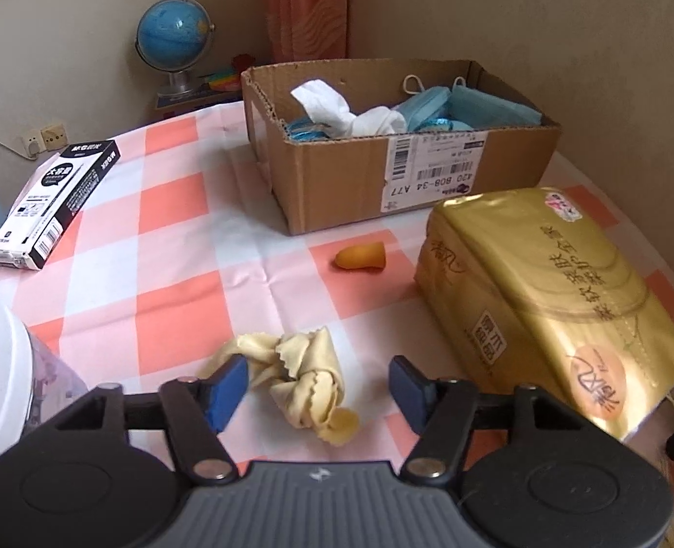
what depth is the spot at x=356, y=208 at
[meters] 0.225 m
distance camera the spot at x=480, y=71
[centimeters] 29.9 cm
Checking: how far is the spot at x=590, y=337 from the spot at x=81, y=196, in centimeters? 35.4 cm
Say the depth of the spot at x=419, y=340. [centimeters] 18.2 cm
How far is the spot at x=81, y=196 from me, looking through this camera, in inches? 9.8 in
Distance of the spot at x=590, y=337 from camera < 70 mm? no
